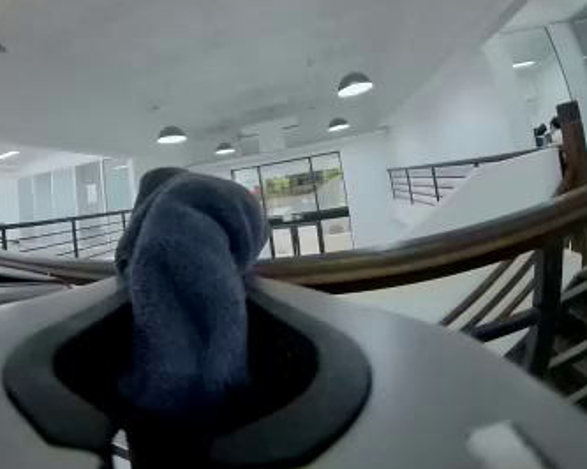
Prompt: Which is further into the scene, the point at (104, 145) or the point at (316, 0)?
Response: the point at (104, 145)

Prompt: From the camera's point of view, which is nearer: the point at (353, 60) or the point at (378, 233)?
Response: the point at (353, 60)

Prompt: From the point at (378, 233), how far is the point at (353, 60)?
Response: 4.93 m

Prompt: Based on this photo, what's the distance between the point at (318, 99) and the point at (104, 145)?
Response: 5.19 m

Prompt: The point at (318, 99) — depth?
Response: 6.34 m

